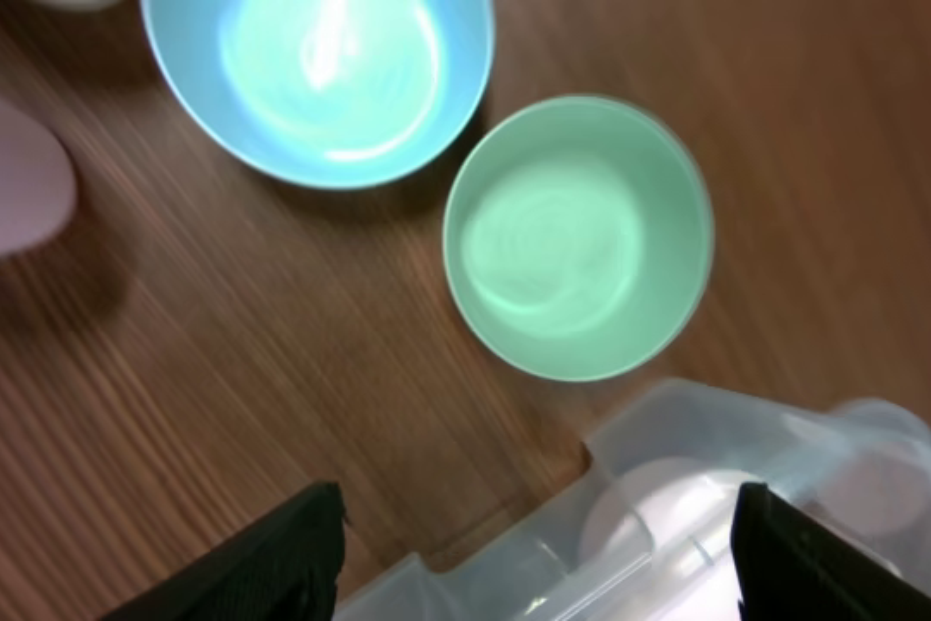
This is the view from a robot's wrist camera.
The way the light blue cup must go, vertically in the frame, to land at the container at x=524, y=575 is down.
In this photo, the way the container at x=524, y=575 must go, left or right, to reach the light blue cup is left.
